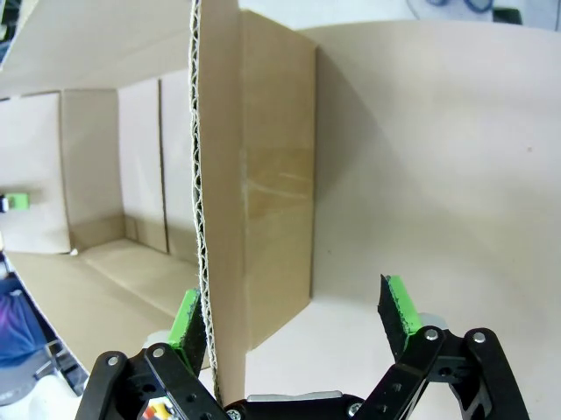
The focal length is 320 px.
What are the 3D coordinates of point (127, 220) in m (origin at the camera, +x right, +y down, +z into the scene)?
(-0.253, 0.005, 0.484)

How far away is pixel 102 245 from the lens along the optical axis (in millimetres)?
457

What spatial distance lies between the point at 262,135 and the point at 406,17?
0.514ft

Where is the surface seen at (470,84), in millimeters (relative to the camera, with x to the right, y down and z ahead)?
(140, -99, 193)

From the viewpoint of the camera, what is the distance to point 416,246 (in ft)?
0.804

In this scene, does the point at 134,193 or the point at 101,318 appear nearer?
the point at 101,318

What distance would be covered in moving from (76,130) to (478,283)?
0.522 metres

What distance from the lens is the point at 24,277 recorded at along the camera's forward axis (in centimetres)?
27.5

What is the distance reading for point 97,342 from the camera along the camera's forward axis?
0.193 metres

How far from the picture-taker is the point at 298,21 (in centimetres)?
25.6

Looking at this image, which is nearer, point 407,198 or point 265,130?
point 265,130

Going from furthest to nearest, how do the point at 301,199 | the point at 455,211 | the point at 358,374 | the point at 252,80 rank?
1. the point at 358,374
2. the point at 301,199
3. the point at 455,211
4. the point at 252,80

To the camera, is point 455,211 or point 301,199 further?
point 301,199

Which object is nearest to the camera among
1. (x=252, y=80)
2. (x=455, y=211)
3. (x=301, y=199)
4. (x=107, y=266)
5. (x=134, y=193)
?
(x=252, y=80)

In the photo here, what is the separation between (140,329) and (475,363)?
23.0 centimetres

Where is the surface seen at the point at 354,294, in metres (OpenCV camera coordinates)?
(0.069, 0.072, 0.287)

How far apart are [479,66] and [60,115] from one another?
498 millimetres

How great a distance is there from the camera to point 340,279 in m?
0.293

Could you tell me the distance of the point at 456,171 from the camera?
0.215m

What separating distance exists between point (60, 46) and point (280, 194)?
22.2 centimetres

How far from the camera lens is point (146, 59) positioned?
0.909 feet

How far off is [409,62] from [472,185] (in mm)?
106

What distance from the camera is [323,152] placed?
274 millimetres
